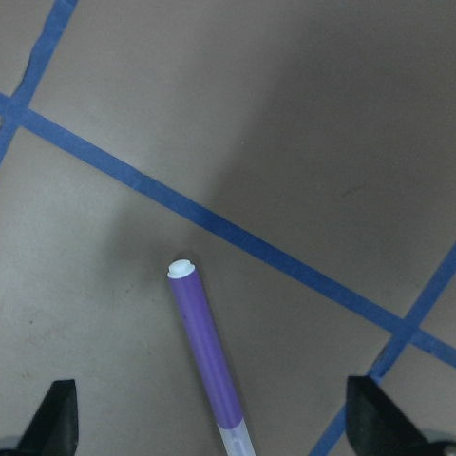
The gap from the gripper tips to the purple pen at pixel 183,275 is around 7.6cm.
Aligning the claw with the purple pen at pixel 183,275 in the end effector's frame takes 0.8cm left and 2.6cm up.
